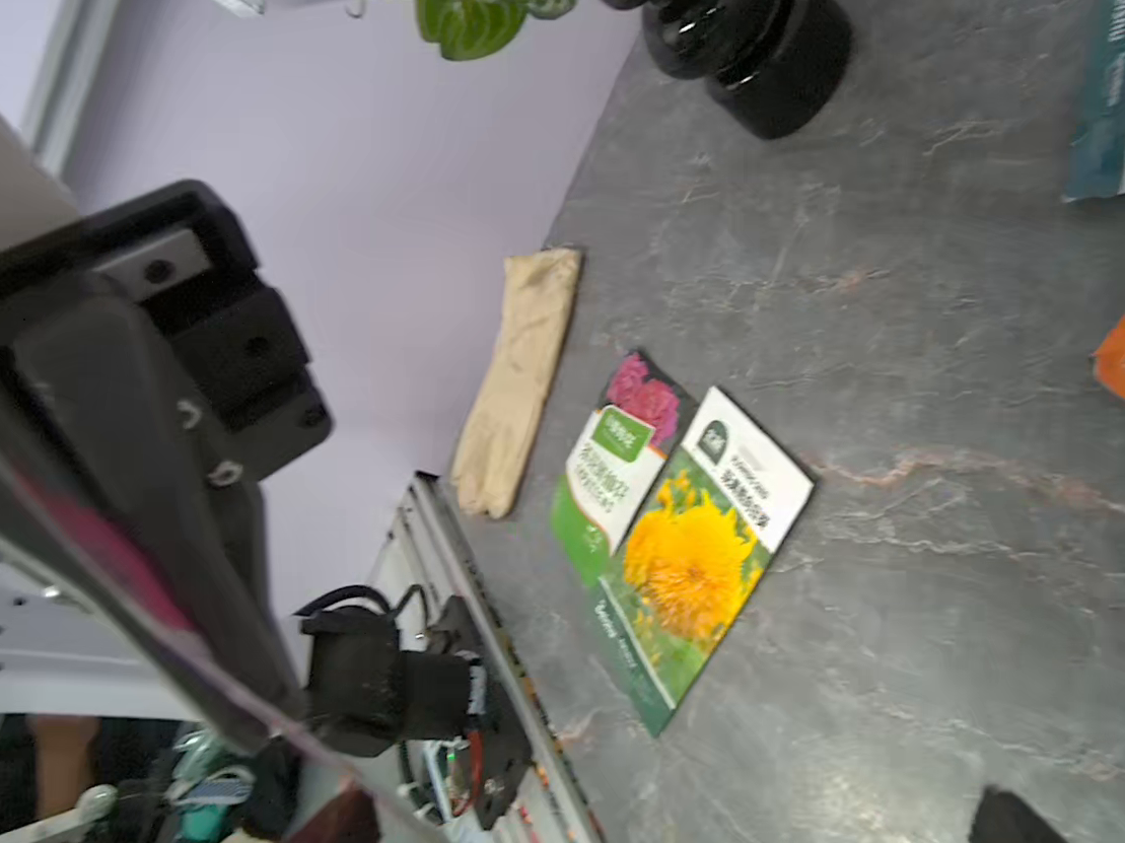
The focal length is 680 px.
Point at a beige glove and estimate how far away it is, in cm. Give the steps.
Location: (496, 438)
Endpoints: (478, 514), (548, 250)
Apparent size = √((548 − 478)² + (514 − 250)²) = 273 px
Actual size ≈ 24.2 cm
Depth = focal length × actual size ÷ apparent size = 680 × 24.2 ÷ 273 = 60.3 cm
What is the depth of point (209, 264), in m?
0.16
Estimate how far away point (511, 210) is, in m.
0.73
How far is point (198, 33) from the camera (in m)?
0.57
